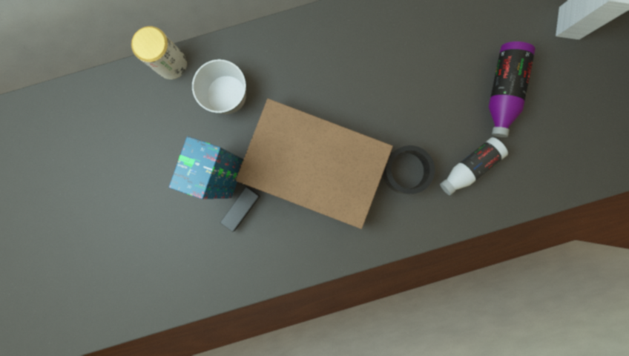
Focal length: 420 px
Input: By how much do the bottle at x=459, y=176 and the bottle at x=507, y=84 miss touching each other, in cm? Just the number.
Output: 0.7
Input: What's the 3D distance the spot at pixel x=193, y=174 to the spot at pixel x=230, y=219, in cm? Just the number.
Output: 20.9
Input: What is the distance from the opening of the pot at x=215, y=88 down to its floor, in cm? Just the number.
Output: 6.8
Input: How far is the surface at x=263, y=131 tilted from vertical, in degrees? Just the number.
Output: 90
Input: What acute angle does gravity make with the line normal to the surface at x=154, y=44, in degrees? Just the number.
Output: 0
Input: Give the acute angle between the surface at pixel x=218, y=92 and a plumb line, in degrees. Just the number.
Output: 90
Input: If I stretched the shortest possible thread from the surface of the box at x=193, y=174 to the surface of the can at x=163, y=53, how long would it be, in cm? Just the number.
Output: 17.7
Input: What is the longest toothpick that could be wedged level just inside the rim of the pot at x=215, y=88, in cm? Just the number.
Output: 9.9
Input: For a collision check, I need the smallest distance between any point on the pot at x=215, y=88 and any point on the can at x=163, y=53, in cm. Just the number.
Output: 4.9
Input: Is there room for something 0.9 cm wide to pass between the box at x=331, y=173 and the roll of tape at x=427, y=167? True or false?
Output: False.
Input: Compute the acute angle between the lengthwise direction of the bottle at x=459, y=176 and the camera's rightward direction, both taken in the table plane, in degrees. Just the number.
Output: 38
